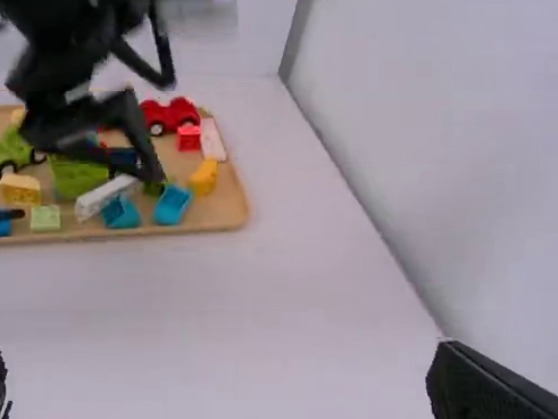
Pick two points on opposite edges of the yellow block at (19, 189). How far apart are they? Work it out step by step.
Physical span ≈ 4.7 cm
Opposite edges: (1, 189), (40, 189)
Span in the image = 40 − 1 = 39 px
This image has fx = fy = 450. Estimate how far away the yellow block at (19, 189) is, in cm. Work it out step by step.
Distance = focal length × physical span ÷ span in the image = 450 × 4.7 ÷ 39 = 54.2 cm
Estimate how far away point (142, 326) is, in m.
0.455
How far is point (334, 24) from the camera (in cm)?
74.1
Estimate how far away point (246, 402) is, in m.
0.416
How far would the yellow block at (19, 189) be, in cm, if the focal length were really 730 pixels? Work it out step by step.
Distance = focal length × physical span ÷ span in the image = 730 × 4.7 ÷ 39 = 88.0 cm
